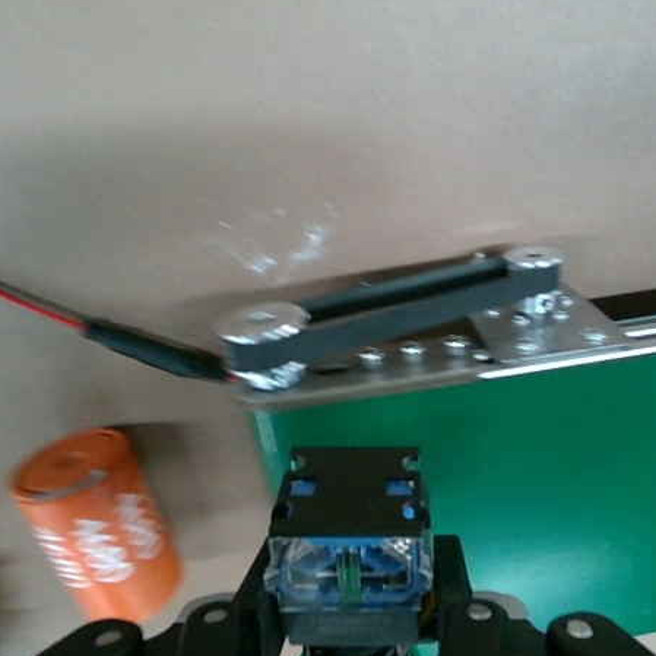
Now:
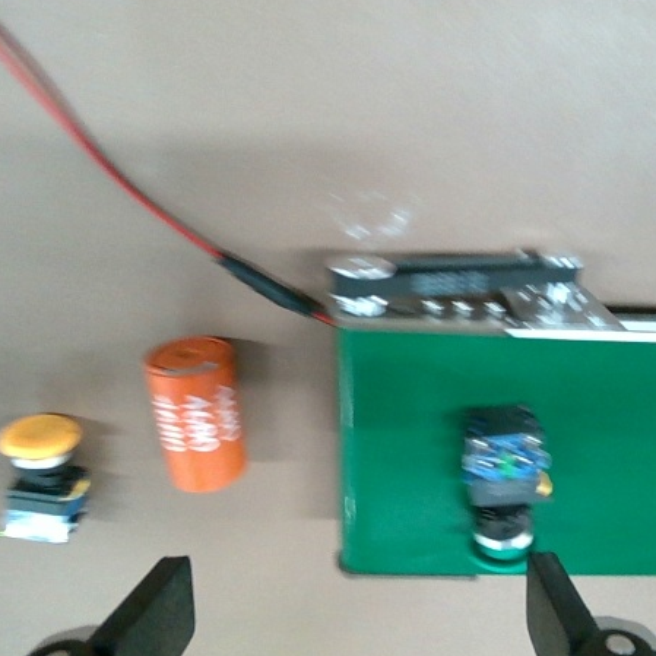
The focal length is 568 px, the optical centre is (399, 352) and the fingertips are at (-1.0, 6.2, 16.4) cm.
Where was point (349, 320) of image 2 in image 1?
[259, 400]
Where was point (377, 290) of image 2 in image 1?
[290, 351]
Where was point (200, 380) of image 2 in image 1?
[89, 497]
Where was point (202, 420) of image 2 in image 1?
[103, 546]
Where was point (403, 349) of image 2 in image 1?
[338, 425]
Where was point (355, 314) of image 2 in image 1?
[266, 389]
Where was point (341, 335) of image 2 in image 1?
[252, 419]
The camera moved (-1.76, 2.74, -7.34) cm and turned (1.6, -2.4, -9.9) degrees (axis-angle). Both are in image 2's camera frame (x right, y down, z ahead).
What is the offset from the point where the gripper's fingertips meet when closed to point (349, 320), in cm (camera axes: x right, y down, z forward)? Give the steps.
Match in image 1: (259, 400)
Lens distortion: small
With the camera's turn undone = (259, 400) rotated by (-1.6, 2.4, 9.9) degrees = (276, 393)
Disparity in x = 276 − 349 = -73 px
Pixels from centre = 276 − 399 = -123 px
Depth = (focal length × move right − pixels from centre × move ahead) ÷ disparity = (568 × (-1.76) − (-123) × (-7.34)) ÷ (-73) = (-999.68 − 902.82) ÷ (-73) = -1902.5 ÷ (-73) = 26.1 cm
Right of the camera = (x − centre x) × depth ÷ focal length = (349 − 399) × 26.1 ÷ 568 = -2.3 cm
Down from the camera = (y − centre y) × depth ÷ focal length = (320 − 352) × 26.1 ÷ 568 = -1.5 cm
From the fingertips = (right, down, depth) − fingertips = (-2.3, -1.5, 26.1) − (-1.0, 6.2, 16.4) = (-1.3, -7.7, 9.7) cm
Is that point where the fingertips would close? no
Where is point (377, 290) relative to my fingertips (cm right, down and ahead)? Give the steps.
Match in image 1: (290, 351)
Lens distortion: small
With the camera's turn undone = (290, 351) rotated by (-1.6, 2.4, 9.9) degrees = (315, 350)
Disparity in x = 315 − 377 = -62 px
Pixels from centre = 315 − 399 = -84 px
Depth = (focal length × move right − pixels from centre × move ahead) ÷ disparity = (568 × (-1.76) − (-84) × (-7.34)) ÷ (-62) = (-999.68 − 616.56) ÷ (-62) = -1616.24 ÷ (-62) = 26.1 cm
Right of the camera = (x − centre x) × depth ÷ focal length = (377 − 399) × 26.1 ÷ 568 = -1.0 cm
Down from the camera = (y − centre y) × depth ÷ focal length = (290 − 352) × 26.1 ÷ 568 = -2.8 cm
From the fingertips = (right, down, depth) − fingertips = (-1.0, -2.8, 26.1) − (-1.0, 6.2, 16.4) = (0.0, -9.0, 9.7) cm
Is that point where the fingertips would close? no
